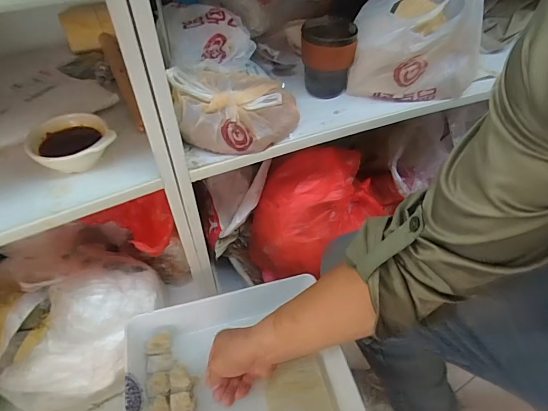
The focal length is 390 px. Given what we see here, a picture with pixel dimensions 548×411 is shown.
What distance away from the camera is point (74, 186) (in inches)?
20.29

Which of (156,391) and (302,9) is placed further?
(302,9)

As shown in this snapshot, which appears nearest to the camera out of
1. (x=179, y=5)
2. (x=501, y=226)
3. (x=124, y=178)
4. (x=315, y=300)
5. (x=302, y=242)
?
(x=501, y=226)

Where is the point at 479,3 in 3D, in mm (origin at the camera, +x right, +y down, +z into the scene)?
(301, -296, 554)

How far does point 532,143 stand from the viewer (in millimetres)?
241

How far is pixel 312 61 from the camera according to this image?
0.611 m

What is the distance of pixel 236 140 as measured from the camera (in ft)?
1.758

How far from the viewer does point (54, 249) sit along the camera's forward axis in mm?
827

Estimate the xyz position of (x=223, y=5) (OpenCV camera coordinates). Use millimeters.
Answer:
(-84, -335, 648)

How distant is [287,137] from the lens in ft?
1.922

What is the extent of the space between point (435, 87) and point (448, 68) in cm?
3.4

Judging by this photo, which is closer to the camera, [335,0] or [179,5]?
[179,5]

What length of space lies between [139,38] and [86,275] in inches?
19.75

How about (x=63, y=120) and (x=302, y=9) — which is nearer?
(x=63, y=120)

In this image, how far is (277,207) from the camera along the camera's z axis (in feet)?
2.438

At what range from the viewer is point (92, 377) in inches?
28.05

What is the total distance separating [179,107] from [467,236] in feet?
1.311

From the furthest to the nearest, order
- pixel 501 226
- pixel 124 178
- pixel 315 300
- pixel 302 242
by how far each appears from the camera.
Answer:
pixel 302 242 > pixel 124 178 > pixel 315 300 > pixel 501 226

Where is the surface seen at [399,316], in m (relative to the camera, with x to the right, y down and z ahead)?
(0.127, 0.112, 0.385)

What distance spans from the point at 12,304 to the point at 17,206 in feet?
0.929

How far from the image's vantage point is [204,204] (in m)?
0.716

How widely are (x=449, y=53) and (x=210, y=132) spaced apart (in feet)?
1.273

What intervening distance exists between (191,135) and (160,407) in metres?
0.383
